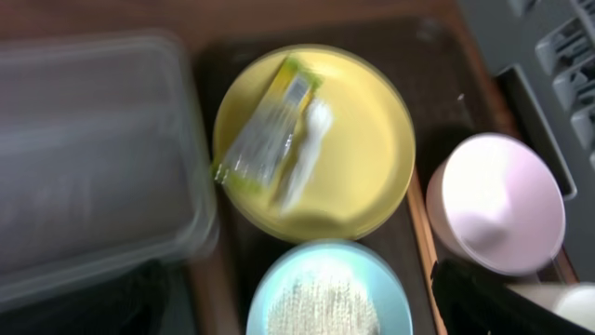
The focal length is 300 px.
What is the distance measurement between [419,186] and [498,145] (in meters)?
0.080

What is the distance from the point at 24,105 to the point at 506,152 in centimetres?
43.5

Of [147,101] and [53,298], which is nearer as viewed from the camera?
[53,298]

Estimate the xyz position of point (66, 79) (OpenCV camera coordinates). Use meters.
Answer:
(-0.213, -0.081, 0.272)

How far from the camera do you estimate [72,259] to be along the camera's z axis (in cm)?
23.4

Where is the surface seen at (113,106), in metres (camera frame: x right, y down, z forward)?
(-0.169, -0.056, 0.272)

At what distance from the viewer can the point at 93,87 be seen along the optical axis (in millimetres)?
274

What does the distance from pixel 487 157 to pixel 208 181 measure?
0.264 m

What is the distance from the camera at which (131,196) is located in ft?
0.833

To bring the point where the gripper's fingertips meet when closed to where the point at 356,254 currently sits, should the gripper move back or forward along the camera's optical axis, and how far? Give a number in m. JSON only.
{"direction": "forward", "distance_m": 0.140}

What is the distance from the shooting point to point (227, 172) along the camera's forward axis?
24.5cm

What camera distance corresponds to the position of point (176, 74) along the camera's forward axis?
0.290 metres

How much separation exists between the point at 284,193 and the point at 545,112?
280mm

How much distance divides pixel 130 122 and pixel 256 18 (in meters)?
0.168

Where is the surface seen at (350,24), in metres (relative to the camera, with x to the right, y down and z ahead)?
(0.057, -0.161, 0.338)

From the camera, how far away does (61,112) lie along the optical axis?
26.3 centimetres

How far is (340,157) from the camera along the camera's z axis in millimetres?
292

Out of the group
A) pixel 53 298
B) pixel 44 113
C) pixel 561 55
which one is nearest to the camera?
pixel 53 298

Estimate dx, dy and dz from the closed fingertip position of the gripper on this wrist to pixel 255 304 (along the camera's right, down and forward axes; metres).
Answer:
(-0.031, 0.063, 0.118)

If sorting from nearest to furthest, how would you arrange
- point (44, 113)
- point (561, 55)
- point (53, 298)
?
point (53, 298) → point (44, 113) → point (561, 55)

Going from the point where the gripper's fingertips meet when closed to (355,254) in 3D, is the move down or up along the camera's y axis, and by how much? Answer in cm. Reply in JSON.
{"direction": "down", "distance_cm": 3.3}

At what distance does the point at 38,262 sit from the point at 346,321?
0.802 ft

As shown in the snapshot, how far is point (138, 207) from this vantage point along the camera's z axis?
0.828 feet

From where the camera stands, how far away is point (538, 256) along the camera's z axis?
9.82 inches

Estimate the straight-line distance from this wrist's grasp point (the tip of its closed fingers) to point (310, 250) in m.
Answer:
0.134

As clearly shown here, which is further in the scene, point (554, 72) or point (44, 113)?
point (554, 72)

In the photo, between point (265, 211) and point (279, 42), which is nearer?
point (265, 211)
